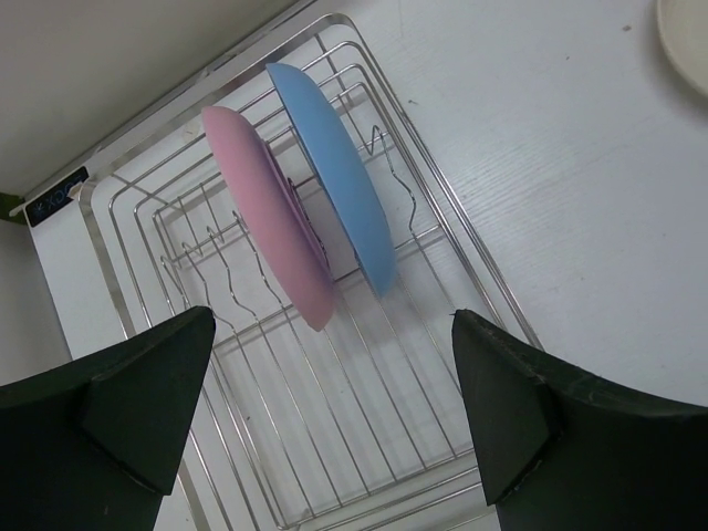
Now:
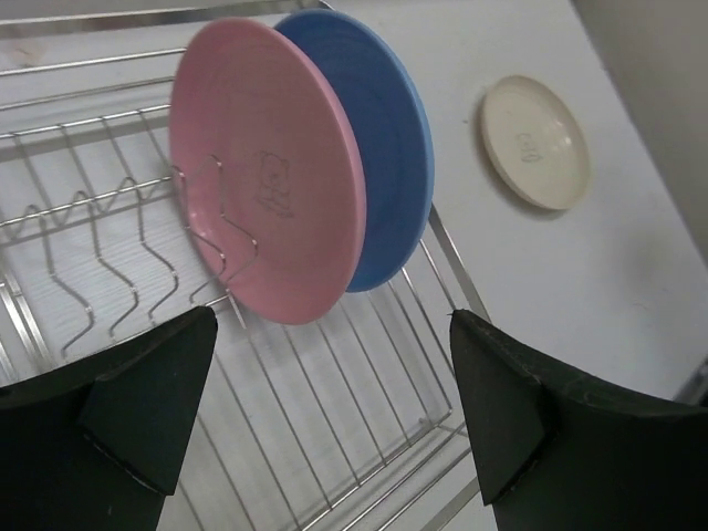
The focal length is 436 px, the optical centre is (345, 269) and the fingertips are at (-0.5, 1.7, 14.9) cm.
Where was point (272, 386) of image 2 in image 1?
[347, 376]
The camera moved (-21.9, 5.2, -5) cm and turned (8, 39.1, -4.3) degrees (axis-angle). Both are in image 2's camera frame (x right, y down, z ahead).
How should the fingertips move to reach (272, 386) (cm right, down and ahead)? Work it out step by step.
Match in image 1: (347, 376)
Lens distortion: small
Corrected for the turn = (347, 376) rotated by (-8, -39.1, 4.3) degrees = (-33, 475)
Disparity in x = -33 − 272 = -305 px
Pixels from centre = -33 − 345 = -378 px
Depth = (focal length × move right − pixels from centre × move ahead) ÷ disparity = (436 × (-21.9) − (-378) × (-5)) ÷ (-305) = (-9548.4 − 1890) ÷ (-305) = -11438.4 ÷ (-305) = 37.5 cm
Right of the camera = (x − centre x) × depth ÷ focal length = (272 − 345) × 37.5 ÷ 436 = -6.3 cm
Down from the camera = (y − centre y) × depth ÷ focal length = (386 − 269) × 37.5 ÷ 436 = 10.1 cm
Offset = (right, down, depth) − fingertips = (-6.3, 10.1, 37.5) − (-0.5, 1.7, 14.9) = (-5.8, 8.4, 22.6) cm
Between the fingers? no
